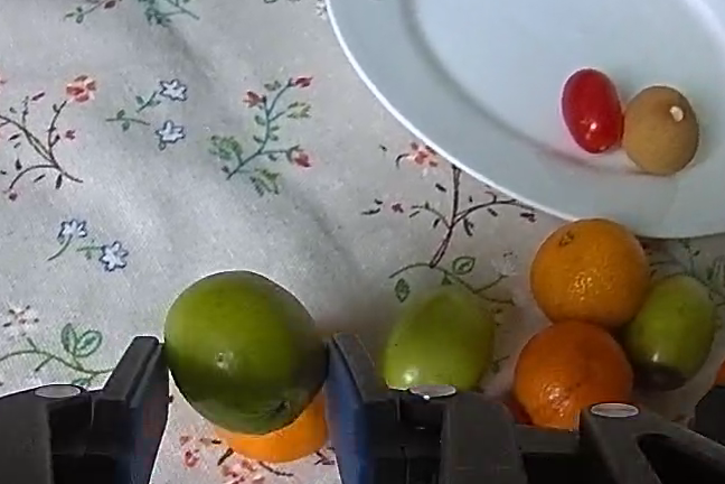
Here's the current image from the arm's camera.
Would it be wrong to deny that the small brown fruit at (657, 121) is to the left of the green fruit at (241, 348), from the camera's perspective?
no
If the gripper always grabs whichever remaining object is closest to the camera, would it grab the green fruit at (241, 348) earlier than the small brown fruit at (657, 121)?
yes
Tallying items from right to left across the image, does the red cherry tomato at (589, 95) get tallied before the green fruit at (241, 348)?
yes
Suppose a person claims the red cherry tomato at (589, 95) is farther from the lens than the green fruit at (241, 348). Is that person right or wrong?
right
A puck slides from the small brown fruit at (657, 121) horizontally toward the right border of the image. Will it go over the image's central vertical line?
no
